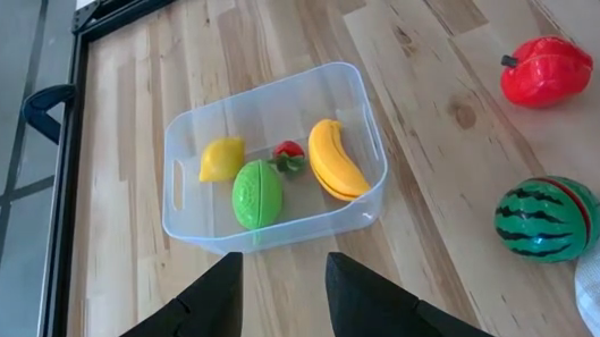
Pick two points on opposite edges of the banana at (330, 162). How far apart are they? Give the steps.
Real span ≈ 3.5 cm
Edges: (313, 171), (347, 155)
Span in pixels = sqrt((347 - 313)^2 + (171 - 155)^2) = 38 px
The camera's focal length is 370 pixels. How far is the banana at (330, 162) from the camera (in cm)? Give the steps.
Distance = focal length * real span / span in pixels = 370 * 3.5 / 38 = 34.1 cm
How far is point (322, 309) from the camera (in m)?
0.324
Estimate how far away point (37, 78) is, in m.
2.179
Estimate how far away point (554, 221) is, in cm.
25.0
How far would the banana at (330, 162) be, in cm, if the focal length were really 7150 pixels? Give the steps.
Distance = focal length * real span / span in pixels = 7150 * 3.5 / 38 = 658.6 cm
